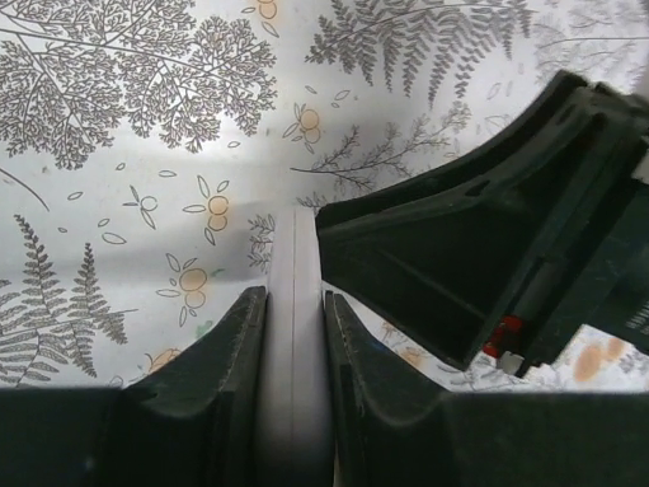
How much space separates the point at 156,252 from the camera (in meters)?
0.218

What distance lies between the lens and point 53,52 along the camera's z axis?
179 mm

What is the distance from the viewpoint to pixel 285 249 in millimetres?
169

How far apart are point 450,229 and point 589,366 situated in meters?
0.352

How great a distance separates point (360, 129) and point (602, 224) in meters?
0.137

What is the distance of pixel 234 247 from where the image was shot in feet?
0.778

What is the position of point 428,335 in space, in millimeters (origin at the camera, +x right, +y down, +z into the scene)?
(39, 34, 188)

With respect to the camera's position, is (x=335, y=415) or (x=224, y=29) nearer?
(x=335, y=415)

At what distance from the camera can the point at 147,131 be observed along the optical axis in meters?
0.203

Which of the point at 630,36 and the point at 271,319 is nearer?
the point at 271,319

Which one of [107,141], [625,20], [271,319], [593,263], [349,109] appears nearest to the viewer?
[271,319]

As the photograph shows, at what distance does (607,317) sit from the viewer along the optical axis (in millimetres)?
172

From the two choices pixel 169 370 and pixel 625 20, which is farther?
pixel 625 20

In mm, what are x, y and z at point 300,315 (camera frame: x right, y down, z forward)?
(-6, 19, 129)

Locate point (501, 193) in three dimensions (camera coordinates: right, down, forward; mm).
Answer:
(55, -16, 159)

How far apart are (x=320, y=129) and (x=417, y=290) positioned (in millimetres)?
102

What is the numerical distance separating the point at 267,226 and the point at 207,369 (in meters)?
0.161

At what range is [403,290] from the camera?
0.189 meters

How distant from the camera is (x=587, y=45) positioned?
0.338 m

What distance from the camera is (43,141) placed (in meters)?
0.184

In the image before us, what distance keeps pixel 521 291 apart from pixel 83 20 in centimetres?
18.6

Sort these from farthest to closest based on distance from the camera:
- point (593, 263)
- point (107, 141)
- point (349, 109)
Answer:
point (349, 109) → point (107, 141) → point (593, 263)

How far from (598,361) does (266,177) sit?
374mm
